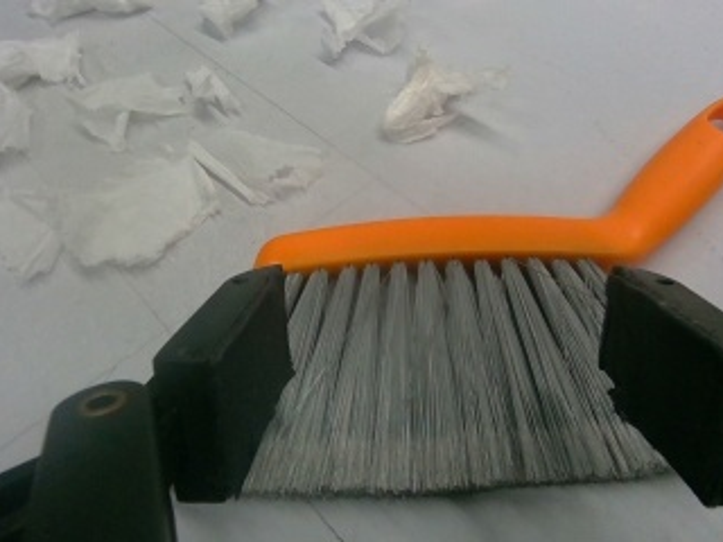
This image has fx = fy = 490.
Tell me the distance from the viewpoint to the bristles near (432, 382).
Answer: about 12 cm
I want to know how far the spot at pixel (423, 396) is from the camera.
Answer: about 11 cm
What's the z-distance of the spot at pixel (651, 127) from the camera?
Answer: about 20 cm
Guess how far the spot at pixel (412, 129) is from the lens.
Answer: about 20 cm
How far back from the lens is the spot at pixel (437, 132)?
Answer: about 20 cm
